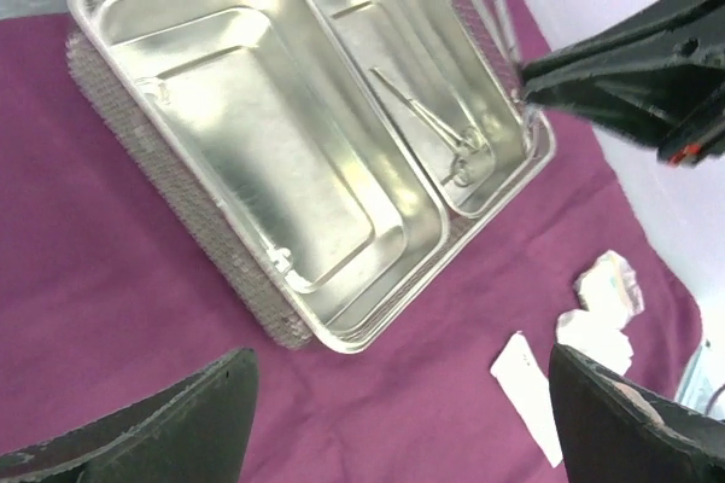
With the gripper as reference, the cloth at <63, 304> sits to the left.
